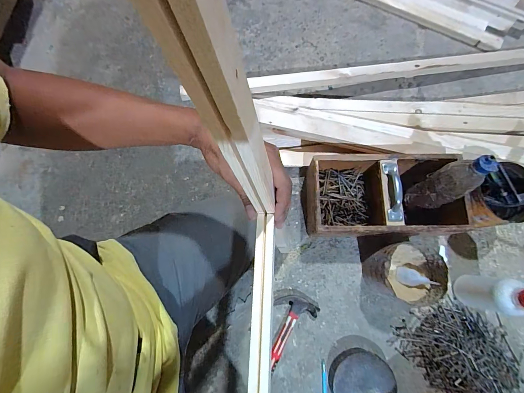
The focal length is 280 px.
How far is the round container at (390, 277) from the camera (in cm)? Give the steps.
Edges: (371, 254), (446, 292)
Actual size: about 18.6 cm
Apparent size = sqrt((446 - 371)^2 + (292 - 254)^2) = 84 px
Depth = focal length * actual size / apparent size = 280 * 18.6 / 84 = 62.0 cm
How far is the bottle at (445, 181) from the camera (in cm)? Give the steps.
Edges: (407, 207), (495, 157)
Actual size: about 21.0 cm
Apparent size = sqrt((495 - 407)^2 + (207 - 157)^2) = 101 px
Depth = focal length * actual size / apparent size = 280 * 21.0 / 101 = 58.2 cm
